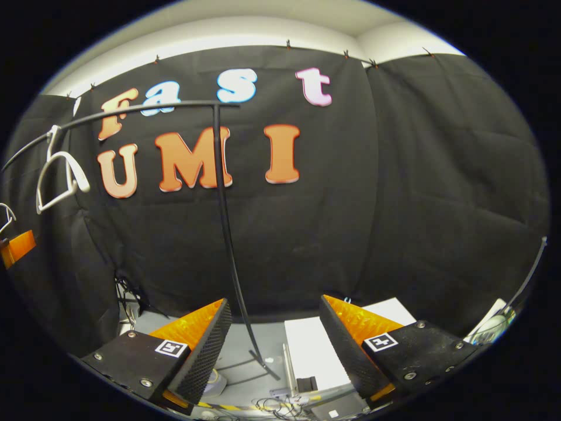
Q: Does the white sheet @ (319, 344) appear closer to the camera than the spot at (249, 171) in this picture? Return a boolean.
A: true
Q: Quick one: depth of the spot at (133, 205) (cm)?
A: 81.4 centimeters
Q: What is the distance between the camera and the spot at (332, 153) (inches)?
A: 36.2 inches
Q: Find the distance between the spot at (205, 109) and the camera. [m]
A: 0.752 meters
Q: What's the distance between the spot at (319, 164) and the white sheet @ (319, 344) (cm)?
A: 93.2 centimeters
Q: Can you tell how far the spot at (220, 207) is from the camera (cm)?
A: 45.0 centimeters
